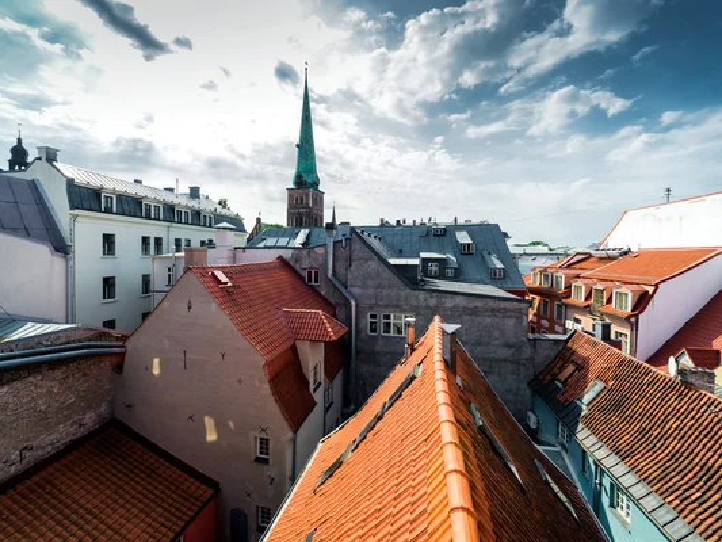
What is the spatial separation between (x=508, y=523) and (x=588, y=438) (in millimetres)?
10948

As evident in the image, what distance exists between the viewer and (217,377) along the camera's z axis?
12306 millimetres

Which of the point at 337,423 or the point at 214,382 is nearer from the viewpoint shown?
the point at 214,382

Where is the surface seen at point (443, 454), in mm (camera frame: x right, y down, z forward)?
(1045, 2316, 4507)

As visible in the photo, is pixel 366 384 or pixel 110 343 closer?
pixel 110 343

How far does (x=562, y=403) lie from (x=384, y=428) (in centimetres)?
1173

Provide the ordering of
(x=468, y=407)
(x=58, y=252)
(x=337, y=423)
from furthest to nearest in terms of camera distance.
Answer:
(x=58, y=252) → (x=337, y=423) → (x=468, y=407)

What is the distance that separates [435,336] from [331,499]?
205 inches

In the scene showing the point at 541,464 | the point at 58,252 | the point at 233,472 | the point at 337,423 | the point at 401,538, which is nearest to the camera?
the point at 401,538

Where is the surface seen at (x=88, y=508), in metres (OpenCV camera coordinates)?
(-7.37, 6.45, 9.79)

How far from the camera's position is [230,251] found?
71.8 ft

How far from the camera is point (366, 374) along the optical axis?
66.1ft

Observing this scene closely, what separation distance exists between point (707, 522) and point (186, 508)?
14088 millimetres

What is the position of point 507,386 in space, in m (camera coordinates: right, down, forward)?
(7.76, 6.14, 18.90)

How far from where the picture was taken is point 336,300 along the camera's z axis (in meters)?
20.5

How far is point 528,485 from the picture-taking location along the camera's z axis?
22.1ft

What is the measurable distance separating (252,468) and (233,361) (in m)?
3.71

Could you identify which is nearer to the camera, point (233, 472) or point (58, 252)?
point (233, 472)

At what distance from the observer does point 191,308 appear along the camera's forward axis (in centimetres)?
1227

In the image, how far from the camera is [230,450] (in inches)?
486

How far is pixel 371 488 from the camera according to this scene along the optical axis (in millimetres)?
5703

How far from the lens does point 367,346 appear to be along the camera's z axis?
2021cm

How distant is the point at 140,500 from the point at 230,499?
2.94 meters
